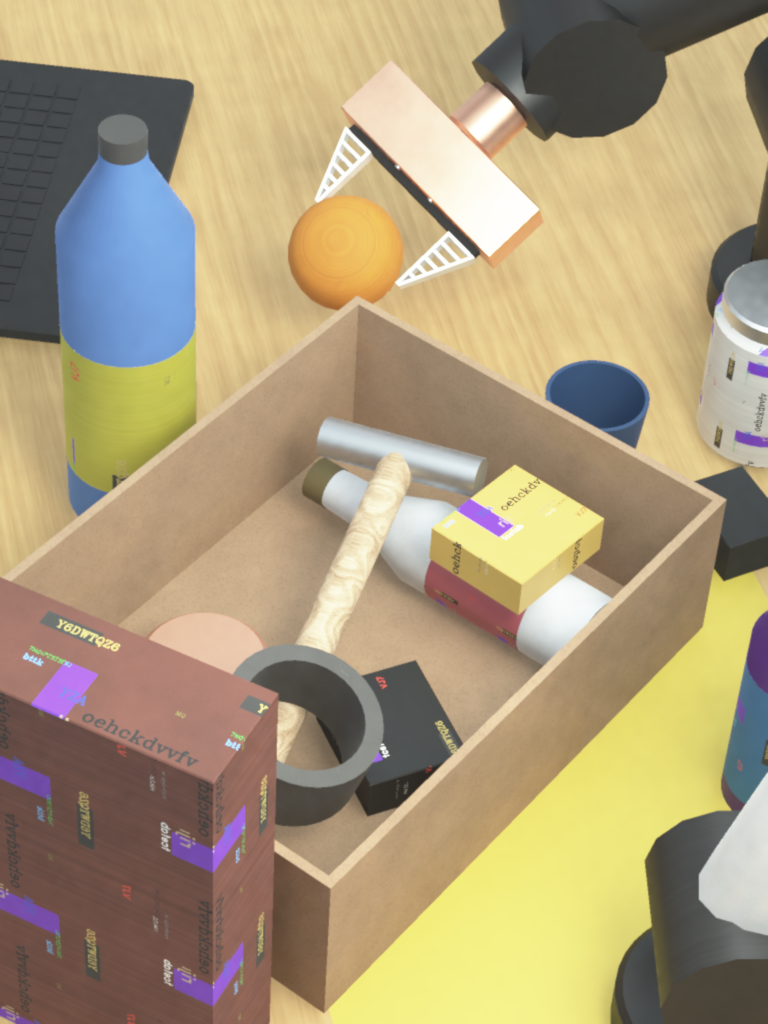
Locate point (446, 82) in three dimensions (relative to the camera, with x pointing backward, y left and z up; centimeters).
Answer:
(-225.3, -5.1, 35.0)

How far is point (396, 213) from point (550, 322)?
16.6cm

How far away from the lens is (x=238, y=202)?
2132 millimetres

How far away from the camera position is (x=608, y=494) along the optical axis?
181.6cm

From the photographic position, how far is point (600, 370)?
73.70 inches

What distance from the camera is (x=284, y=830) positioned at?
170.0cm

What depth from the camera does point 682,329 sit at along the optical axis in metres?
2.051

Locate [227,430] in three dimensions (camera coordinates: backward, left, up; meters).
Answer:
(-1.807, 0.102, 0.053)

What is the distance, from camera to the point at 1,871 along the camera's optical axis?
1.494 m

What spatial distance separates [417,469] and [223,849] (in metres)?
0.454

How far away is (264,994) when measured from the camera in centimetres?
156.5

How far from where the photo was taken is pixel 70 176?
6.977 feet

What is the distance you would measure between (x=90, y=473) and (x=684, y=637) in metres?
0.409

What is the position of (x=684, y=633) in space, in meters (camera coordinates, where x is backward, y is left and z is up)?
(-1.815, -0.197, -0.080)

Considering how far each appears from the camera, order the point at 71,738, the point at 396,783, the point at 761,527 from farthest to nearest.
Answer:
1. the point at 761,527
2. the point at 396,783
3. the point at 71,738

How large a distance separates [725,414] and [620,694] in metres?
0.256

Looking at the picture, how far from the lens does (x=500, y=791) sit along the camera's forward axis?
1673mm

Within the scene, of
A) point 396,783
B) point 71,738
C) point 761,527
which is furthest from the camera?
point 761,527

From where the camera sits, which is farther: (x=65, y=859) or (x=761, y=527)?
(x=761, y=527)

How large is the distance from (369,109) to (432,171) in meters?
0.065

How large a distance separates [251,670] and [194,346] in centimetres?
25.8

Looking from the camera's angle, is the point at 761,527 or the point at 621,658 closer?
the point at 621,658
